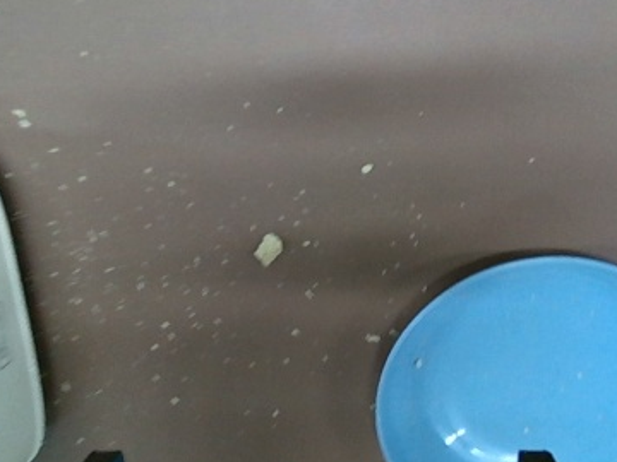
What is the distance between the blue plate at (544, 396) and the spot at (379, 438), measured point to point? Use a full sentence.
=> The real-world distance between the blue plate at (544, 396) and the spot at (379, 438) is approximately 4.2 inches.
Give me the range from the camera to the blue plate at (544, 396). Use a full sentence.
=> The range from the camera to the blue plate at (544, 396) is 15.9 inches.
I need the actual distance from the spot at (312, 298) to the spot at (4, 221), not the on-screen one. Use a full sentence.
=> distance from the spot at (312, 298) to the spot at (4, 221) is roughly 7.1 inches
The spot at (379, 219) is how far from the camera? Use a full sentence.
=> From the viewpoint of this photo, the spot at (379, 219) is 15.0 inches away.
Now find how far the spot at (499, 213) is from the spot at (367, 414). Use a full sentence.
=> The vector from the spot at (367, 414) to the spot at (499, 213) has a length of 6.2 inches.
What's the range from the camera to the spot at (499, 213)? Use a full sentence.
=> The spot at (499, 213) lies at roughly 14.7 inches from the camera.
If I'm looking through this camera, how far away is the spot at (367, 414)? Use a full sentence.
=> Along the camera's viewing axis, the spot at (367, 414) is 16.8 inches out.
